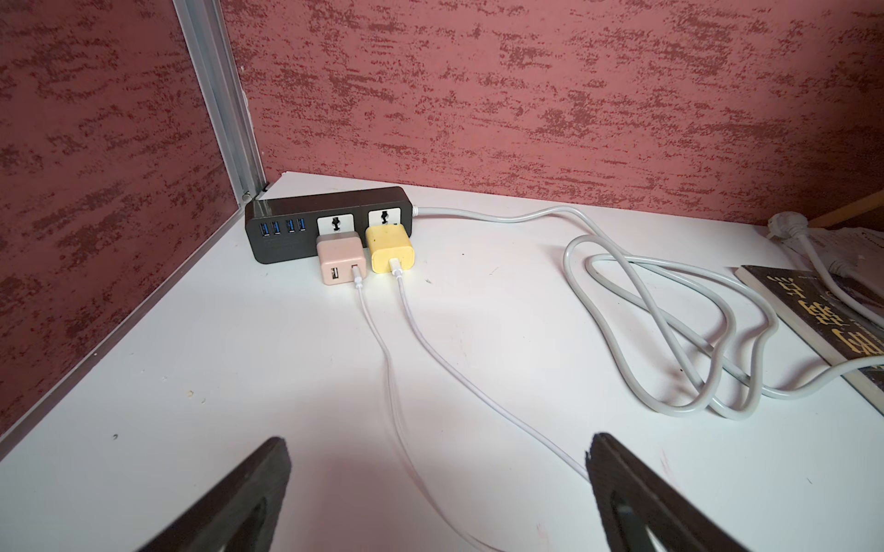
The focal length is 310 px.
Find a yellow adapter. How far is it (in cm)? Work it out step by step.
Location: (388, 240)
Edge pixels: (369, 251), (411, 244)
Span in pixels = sqrt((411 - 369)^2 + (251 - 244)^2) = 43 px
True span ≈ 4.1 cm
Depth = focal length * true span / span in pixels = 310 * 4.1 / 43 = 29.6 cm
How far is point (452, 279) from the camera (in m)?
0.31
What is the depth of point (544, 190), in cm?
45.8
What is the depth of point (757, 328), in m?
0.30
